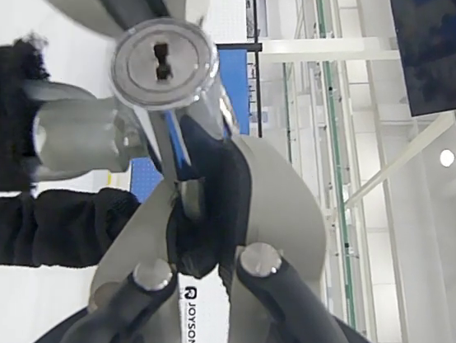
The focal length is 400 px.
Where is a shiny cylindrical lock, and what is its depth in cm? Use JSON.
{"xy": [165, 64], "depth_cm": 7.6}
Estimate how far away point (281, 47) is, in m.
3.080
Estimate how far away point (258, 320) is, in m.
0.088
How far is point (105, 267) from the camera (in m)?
0.090
